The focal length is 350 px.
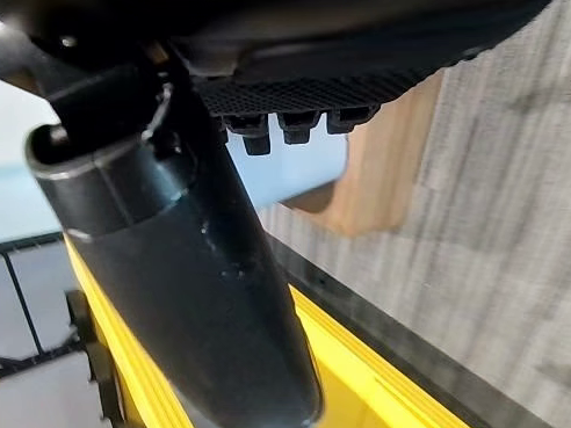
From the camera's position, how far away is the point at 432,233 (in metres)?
0.80

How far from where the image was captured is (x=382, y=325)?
0.96m

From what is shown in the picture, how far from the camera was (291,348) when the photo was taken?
0.08 meters

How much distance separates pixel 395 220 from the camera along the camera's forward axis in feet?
2.69

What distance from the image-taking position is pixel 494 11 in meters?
0.05

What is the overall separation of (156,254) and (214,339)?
2.4cm

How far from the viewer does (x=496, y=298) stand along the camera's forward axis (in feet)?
2.36

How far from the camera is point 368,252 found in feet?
3.13

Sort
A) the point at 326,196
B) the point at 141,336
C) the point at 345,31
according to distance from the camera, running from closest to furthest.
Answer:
the point at 345,31
the point at 141,336
the point at 326,196

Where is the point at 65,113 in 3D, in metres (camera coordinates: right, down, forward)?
(-0.038, -0.017, 0.059)

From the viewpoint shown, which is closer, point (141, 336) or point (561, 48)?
point (141, 336)

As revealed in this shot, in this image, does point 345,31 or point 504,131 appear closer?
point 345,31

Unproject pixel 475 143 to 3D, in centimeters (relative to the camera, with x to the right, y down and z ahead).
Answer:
(35.2, -13.1, 69.2)

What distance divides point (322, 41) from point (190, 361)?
68 mm

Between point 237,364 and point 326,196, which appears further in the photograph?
point 326,196

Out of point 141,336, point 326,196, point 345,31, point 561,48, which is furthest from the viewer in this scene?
point 326,196

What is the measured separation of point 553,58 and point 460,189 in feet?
0.82

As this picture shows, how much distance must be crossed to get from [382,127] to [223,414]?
2.191 ft

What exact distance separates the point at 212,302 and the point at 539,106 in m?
0.71

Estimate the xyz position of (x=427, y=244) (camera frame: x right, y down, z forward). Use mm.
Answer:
(318, 68, 811)

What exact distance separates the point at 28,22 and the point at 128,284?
0.147ft

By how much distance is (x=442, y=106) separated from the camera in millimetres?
725

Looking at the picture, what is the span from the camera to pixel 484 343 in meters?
0.75
